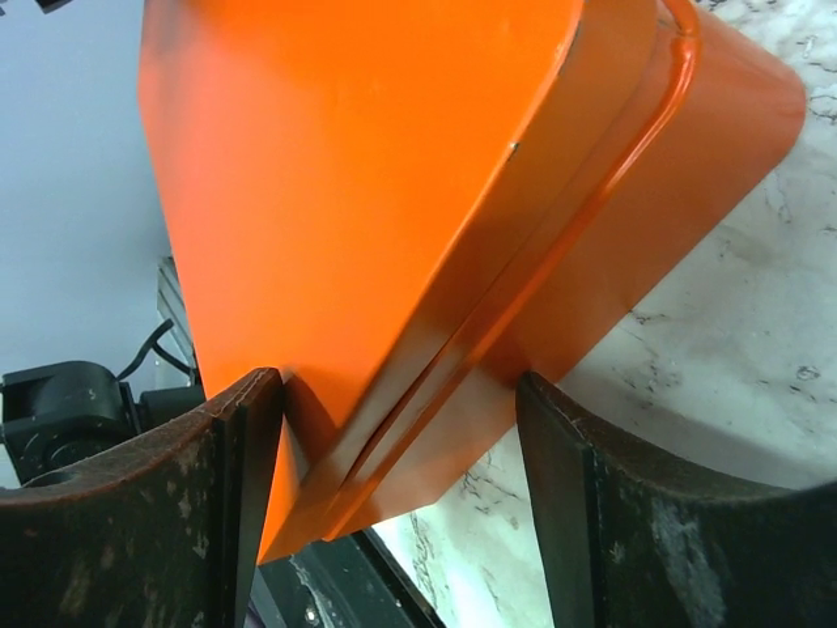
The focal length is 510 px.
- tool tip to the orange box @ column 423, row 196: 6.8 cm
